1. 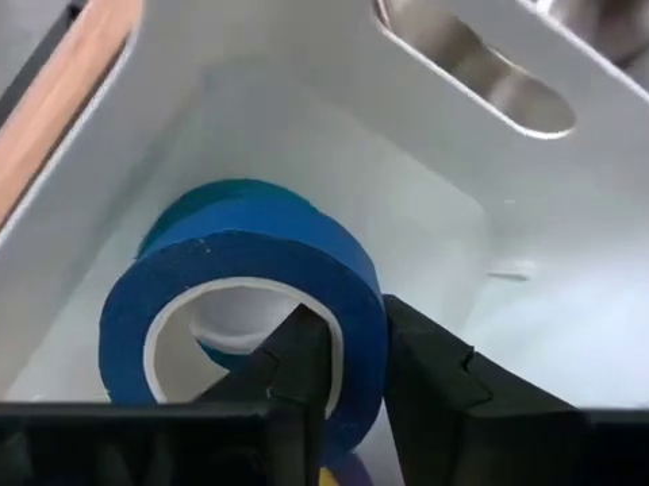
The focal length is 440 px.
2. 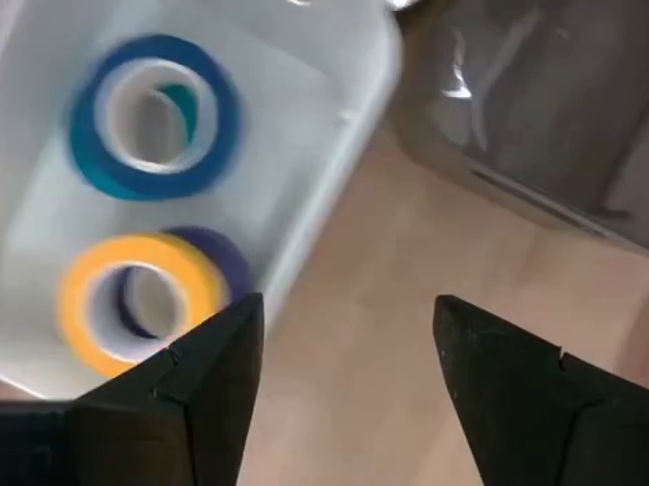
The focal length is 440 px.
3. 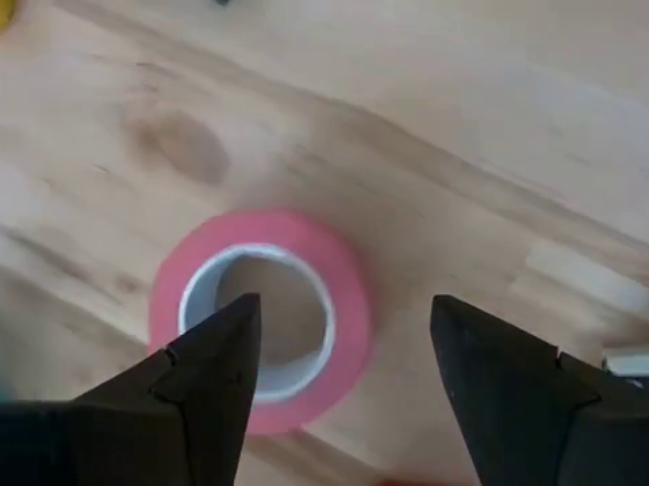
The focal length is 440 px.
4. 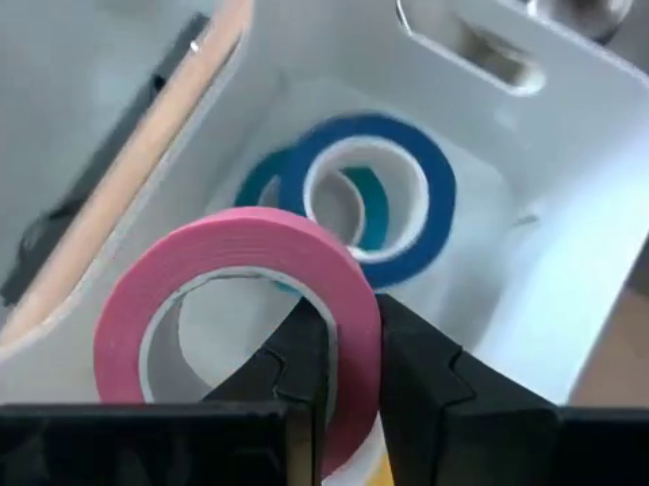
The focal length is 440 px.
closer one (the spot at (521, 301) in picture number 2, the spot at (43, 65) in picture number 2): The spot at (43, 65) in picture number 2
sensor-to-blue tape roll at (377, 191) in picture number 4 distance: 15.5 centimeters
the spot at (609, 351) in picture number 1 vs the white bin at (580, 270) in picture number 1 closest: The spot at (609, 351) in picture number 1
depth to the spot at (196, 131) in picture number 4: 14.4 centimeters
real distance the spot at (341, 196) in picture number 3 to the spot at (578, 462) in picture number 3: 9.4 centimeters
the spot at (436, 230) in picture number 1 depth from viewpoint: 16.5 centimeters
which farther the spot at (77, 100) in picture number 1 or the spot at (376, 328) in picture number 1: The spot at (77, 100) in picture number 1
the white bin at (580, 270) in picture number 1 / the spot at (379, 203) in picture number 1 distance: 6.7 centimeters
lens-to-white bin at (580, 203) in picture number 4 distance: 16.0 centimeters
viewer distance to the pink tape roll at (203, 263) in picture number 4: 8.6 centimeters
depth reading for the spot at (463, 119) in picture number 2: 22.5 centimeters
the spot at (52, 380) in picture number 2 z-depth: 17.2 centimeters
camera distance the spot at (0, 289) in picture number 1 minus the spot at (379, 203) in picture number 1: -6.1 centimeters
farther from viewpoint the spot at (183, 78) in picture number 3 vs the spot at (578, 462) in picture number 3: The spot at (183, 78) in picture number 3
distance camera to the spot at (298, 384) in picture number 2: 23.3 centimeters
